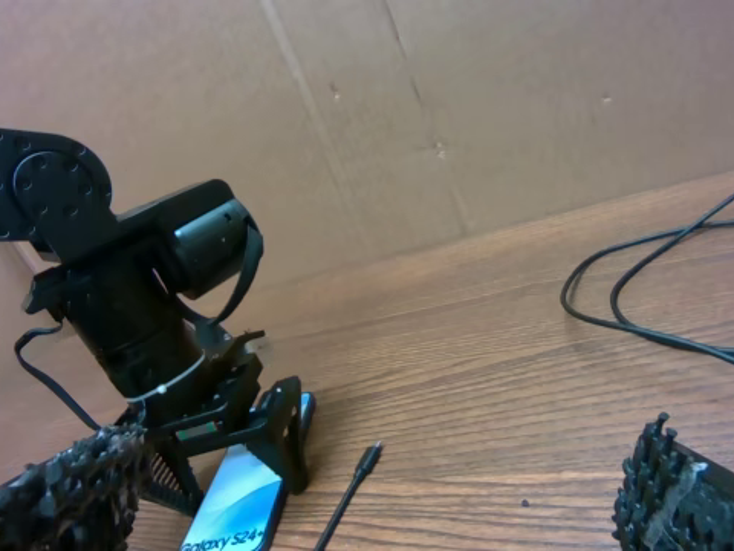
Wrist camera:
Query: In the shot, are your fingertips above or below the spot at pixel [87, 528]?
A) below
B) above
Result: B) above
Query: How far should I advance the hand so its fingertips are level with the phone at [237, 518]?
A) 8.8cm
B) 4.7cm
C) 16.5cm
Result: C) 16.5cm
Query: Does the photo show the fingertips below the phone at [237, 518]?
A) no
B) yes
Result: A) no
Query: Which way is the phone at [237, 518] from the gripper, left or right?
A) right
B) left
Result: B) left
